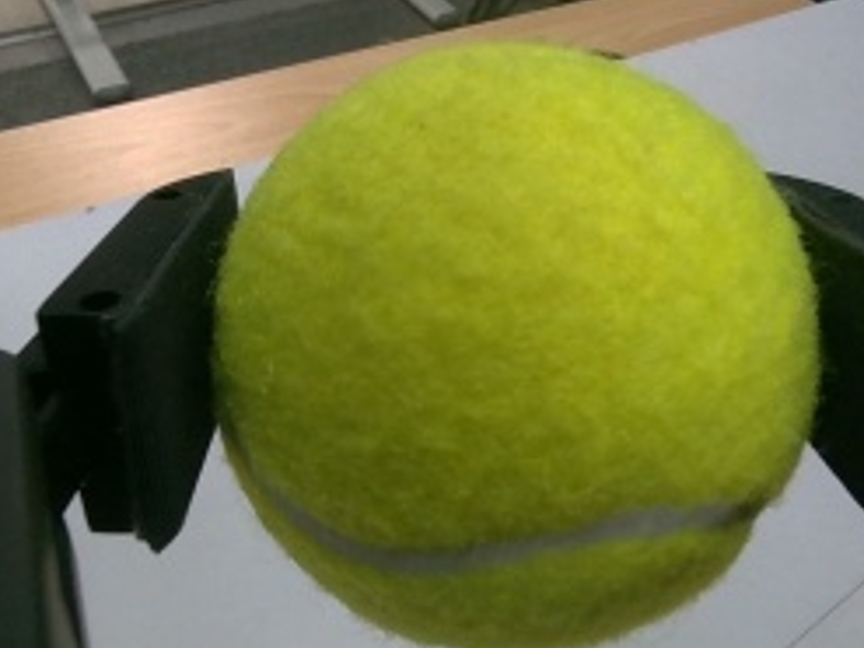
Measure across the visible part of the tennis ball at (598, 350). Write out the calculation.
Physical size ≈ 6.7 cm
Edge pixels: (215, 350), (816, 350)
Size in the image = 816 - 215 = 601 px
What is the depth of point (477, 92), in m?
0.08
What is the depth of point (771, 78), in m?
0.51
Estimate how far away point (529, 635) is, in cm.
7.8
